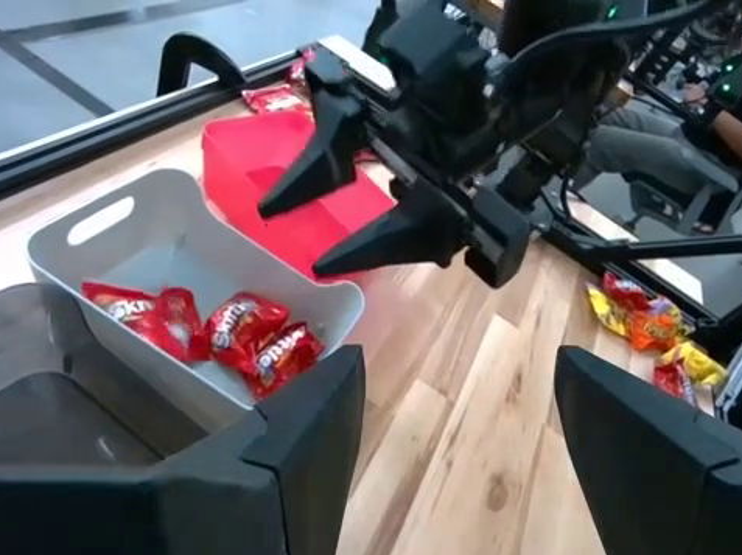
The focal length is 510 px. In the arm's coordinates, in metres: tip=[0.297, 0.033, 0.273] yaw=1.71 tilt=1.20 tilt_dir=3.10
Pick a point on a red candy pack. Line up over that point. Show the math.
Red candy pack: at (290, 352)
Where the gripper would land: below the image
Error right in the image ≈ -0.012 m
Error up in the image ≈ 0.178 m
Image right, in the arm's axes = (cos(yaw), sin(yaw)) = (cos(1.71), sin(1.71)) = (-0.139, 0.990)
Image up, in the arm's axes = (-sin(yaw), cos(yaw)) = (-0.990, -0.139)
Move = error right · image right + error up · image up = -0.012 · (-0.139, 0.990) + 0.178 · (-0.990, -0.139) = (-0.175, -0.037) m
Target = tip + move = (0.297, 0.033) + (-0.175, -0.037) = (0.122, -0.004) m
Distance to move = √((-0.175)² + (-0.037)²) = 0.179 m
Lined up before the move (within 0.02 m)? 0.179 ≥ 0.02, so no
